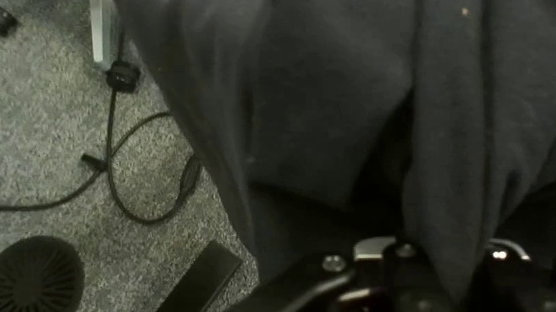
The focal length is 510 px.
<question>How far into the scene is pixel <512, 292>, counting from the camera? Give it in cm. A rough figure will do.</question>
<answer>~10 cm</answer>
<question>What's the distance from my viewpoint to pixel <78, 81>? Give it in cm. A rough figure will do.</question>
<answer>~122 cm</answer>
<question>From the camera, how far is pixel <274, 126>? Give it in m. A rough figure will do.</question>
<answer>~0.13 m</answer>
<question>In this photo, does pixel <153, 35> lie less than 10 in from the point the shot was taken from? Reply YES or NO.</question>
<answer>YES</answer>
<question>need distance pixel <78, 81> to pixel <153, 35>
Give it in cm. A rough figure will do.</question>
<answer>~113 cm</answer>
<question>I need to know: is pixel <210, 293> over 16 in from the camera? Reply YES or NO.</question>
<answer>YES</answer>
